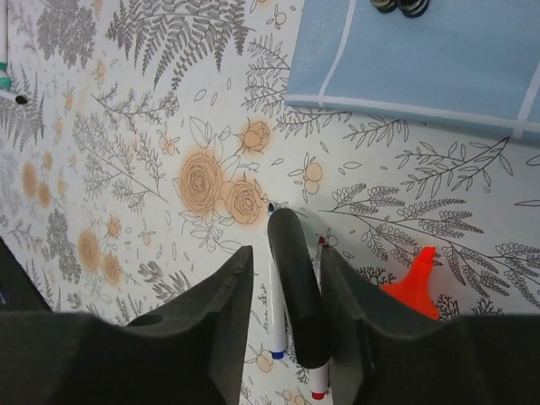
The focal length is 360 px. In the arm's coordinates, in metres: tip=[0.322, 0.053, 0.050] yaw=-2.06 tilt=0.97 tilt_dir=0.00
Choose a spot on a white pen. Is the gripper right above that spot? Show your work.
White pen: pixel (315, 383)
Spot straight below the gripper: (287, 254)
Error right in the picture: about -0.009 m (as if seen from straight overhead; perspective puts the point's pixel right of the landing spot)
Error up in the picture: about -0.076 m
Picture right, in the arm's axes = (cos(yaw), sin(yaw)) = (cos(-2.06), sin(-2.06)) = (-0.470, -0.883)
Picture up, in the arm's axes = (-sin(yaw), cos(yaw)) = (0.883, -0.470)
Move = error right * picture right + error up * picture up = -0.009 * (-0.470, -0.883) + (-0.076) * (0.883, -0.470) = (-0.063, 0.044) m
New position = tip + move = (0.322, 0.053) + (-0.063, 0.044) = (0.259, 0.097) m
Distance to move = sqrt((-0.063)^2 + 0.044^2) = 0.077 m
Lined up (within 0.02 m)? 0.077 >= 0.02, so no
